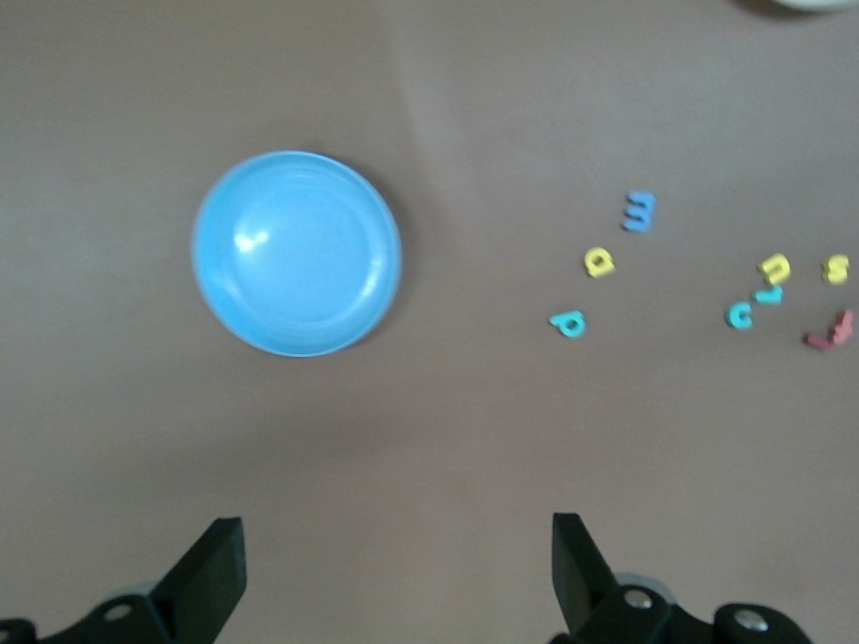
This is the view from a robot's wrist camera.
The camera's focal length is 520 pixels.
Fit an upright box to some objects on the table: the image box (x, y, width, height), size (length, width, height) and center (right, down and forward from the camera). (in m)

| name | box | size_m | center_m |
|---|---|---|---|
| blue plate | [192, 152, 209, 205] | [0.195, 0.193, 0.023] | [-0.128, -0.064, 0.515] |

